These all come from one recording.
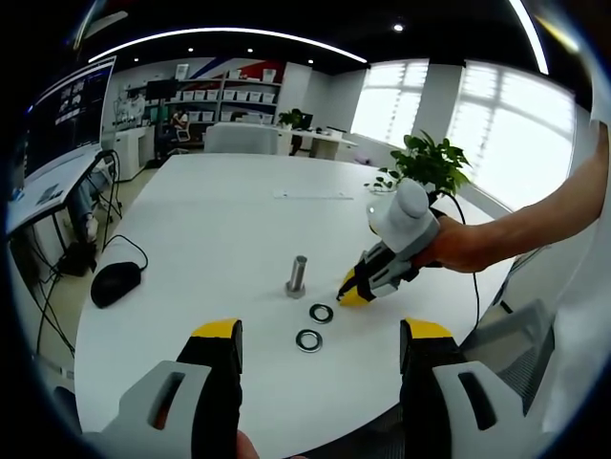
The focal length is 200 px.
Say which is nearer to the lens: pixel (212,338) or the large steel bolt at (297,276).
pixel (212,338)

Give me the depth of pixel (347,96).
around 395.4 cm

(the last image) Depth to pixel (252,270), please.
around 33.0 cm

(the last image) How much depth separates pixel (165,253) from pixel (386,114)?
around 275.2 cm

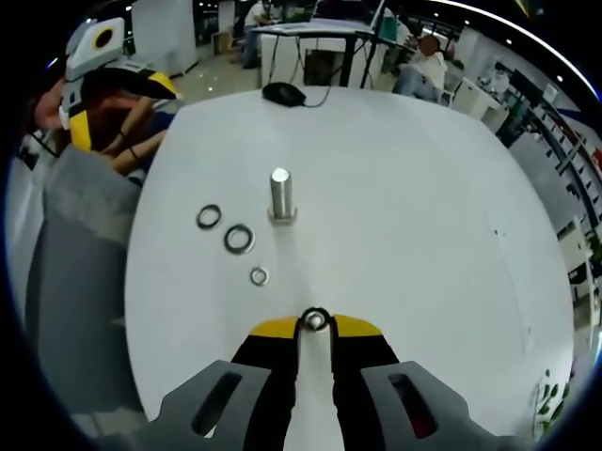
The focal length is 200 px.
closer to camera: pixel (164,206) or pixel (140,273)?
pixel (140,273)

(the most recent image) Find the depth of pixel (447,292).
around 19.6 cm

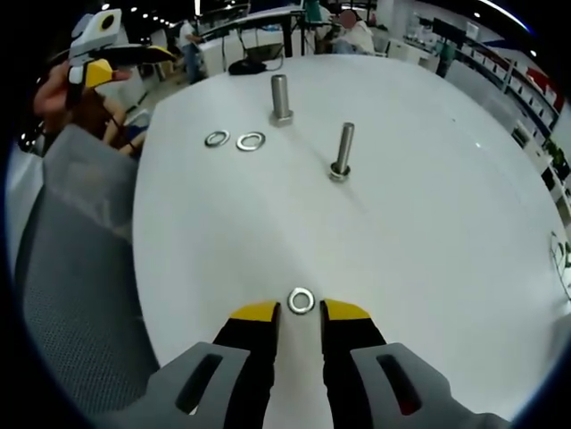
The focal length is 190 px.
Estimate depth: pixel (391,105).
around 26.6 cm

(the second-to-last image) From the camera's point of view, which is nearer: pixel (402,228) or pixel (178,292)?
pixel (178,292)

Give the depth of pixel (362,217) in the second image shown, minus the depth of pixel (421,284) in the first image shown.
-15.4 cm

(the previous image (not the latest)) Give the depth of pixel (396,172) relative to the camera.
around 28.5 cm

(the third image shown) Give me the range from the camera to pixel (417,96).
around 30.7 cm

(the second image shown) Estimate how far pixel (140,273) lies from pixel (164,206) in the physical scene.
around 10.1 cm

